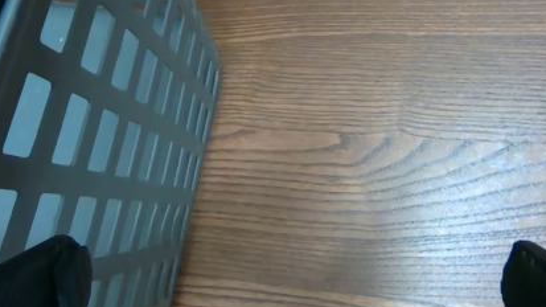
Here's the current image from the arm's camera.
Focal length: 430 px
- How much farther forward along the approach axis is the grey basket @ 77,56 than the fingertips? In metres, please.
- 0.07m
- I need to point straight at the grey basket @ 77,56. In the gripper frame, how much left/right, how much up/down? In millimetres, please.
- 72mm left, then 23mm up
